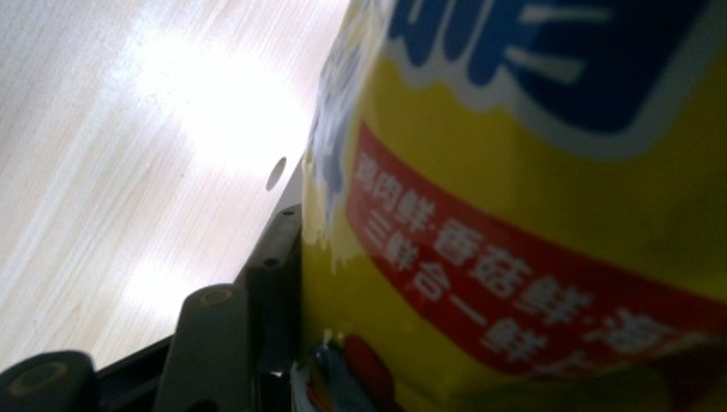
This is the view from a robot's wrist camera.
How far away does the spot at pixel (74, 232) sit from the point where this was shot?
=> About 17 centimeters
What's the range from the camera to the spot at pixel (117, 241)?
=> About 21 centimeters
Between the spot at pixel (33, 342) and the spot at pixel (90, 315), which is at greater depth?
=> The spot at pixel (90, 315)
Estimate the camera's range to the spot at pixel (230, 323).
=> About 7 centimeters
What distance is the spot at pixel (251, 42) from the camera at?
=> About 26 centimeters
From where this photo was taken, how far away is the spot at pixel (242, 109)?
=> About 29 centimeters
Straight-line distance, the spot at pixel (242, 109) to the spot at pixel (33, 342)?
=> About 19 centimeters
